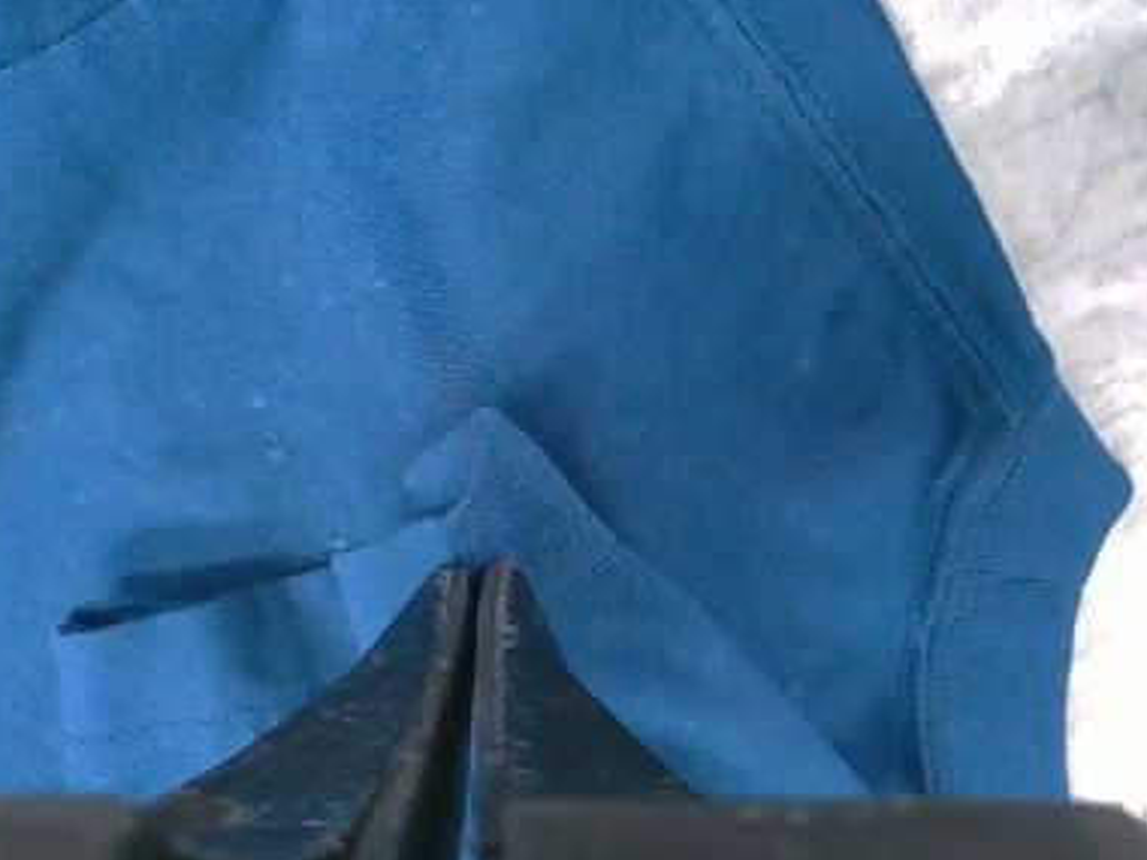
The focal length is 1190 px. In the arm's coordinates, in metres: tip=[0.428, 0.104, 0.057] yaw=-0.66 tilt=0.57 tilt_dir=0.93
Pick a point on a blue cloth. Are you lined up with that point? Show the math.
Blue cloth: at (188, 185)
Spot straight below the gripper: (488, 512)
Offset right in the image ≈ -0.044 m
Offset up in the image ≈ 0.048 m
Image right, in the arm's axes = (cos(yaw), sin(yaw)) = (cos(-0.66), sin(-0.66)) = (0.790, -0.613)
Image up, in the arm's axes = (-sin(yaw), cos(yaw)) = (0.613, 0.790)
Move = offset right × image right + offset up × image up = -0.044 × (0.790, -0.613) + 0.048 × (0.613, 0.790) = (-0.005, 0.065) m
Target = tip + move = (0.428, 0.104) + (-0.005, 0.065) = (0.423, 0.169) m
Length of the move = √((-0.005)² + 0.065²) = 0.065 m
Lined up (within 0.02 m)? 0.065 ≥ 0.02, so no
